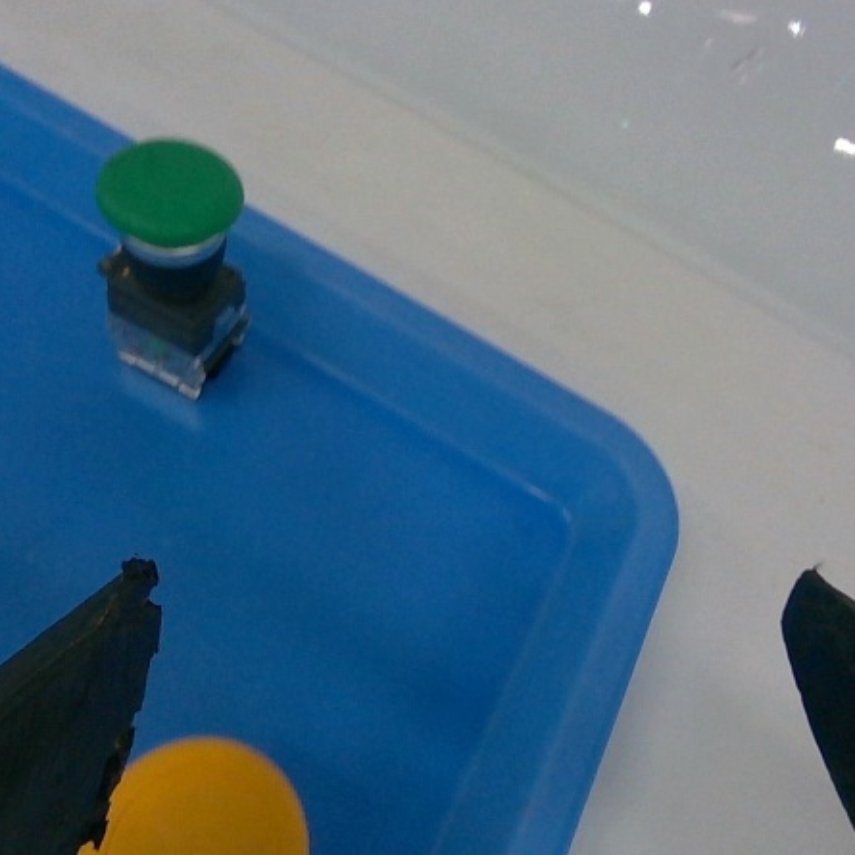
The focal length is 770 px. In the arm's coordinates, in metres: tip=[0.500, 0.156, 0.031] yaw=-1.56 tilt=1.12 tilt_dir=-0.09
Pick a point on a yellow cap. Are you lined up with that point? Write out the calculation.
Yellow cap: at (198, 807)
Spot straight below the gripper: (340, 764)
Offset right in the image ≈ -0.033 m
Offset up in the image ≈ -0.022 m
Image right, in the arm's axes = (cos(yaw), sin(yaw)) = (cos(-1.56), sin(-1.56)) = (0.011, -1.000)
Image up, in the arm's axes = (-sin(yaw), cos(yaw)) = (1.000, 0.011)
Move = offset right × image right + offset up × image up = -0.033 × (0.011, -1.000) + (-0.022) × (1.000, 0.011) = (-0.022, 0.033) m
Goal = tip + move = (0.500, 0.156) + (-0.022, 0.033) = (0.478, 0.189) m
Length of the move = √((-0.022)² + 0.033²) = 0.040 m
Lined up (within 0.02 m)? 0.040 ≥ 0.02, so no
